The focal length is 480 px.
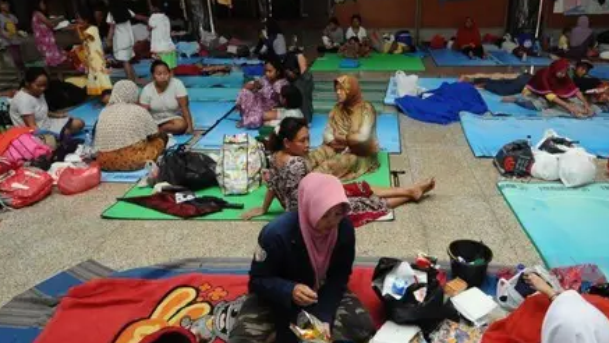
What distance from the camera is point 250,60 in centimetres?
1075

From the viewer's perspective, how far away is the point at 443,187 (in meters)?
4.68

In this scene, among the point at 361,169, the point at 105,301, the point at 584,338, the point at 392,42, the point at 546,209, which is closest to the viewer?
the point at 584,338

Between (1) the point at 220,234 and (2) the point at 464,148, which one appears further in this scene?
(2) the point at 464,148

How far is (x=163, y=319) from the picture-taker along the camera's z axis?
10.3 feet

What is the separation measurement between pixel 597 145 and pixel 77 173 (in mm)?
5775

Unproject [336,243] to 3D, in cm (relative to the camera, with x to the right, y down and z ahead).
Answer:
(18, 40, 269)

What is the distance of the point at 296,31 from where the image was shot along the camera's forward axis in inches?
567

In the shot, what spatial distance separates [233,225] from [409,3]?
996 centimetres

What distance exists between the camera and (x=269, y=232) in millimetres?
2564

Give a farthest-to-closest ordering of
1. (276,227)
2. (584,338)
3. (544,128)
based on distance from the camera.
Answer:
(544,128) → (276,227) → (584,338)

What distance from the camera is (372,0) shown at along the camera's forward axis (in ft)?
40.6

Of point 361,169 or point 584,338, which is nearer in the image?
point 584,338

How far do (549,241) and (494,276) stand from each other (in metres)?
0.73

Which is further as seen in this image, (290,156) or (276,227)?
(290,156)

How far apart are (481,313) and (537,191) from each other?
204 cm

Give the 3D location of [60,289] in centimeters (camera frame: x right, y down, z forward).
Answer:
(-167, 81, 359)

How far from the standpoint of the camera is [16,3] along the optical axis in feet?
47.4

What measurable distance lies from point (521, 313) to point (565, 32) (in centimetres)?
1050

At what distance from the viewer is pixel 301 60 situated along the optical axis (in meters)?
6.30

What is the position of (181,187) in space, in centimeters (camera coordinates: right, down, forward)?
(-117, 15, 484)

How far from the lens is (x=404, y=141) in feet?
19.4

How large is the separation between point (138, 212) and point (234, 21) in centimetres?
1217
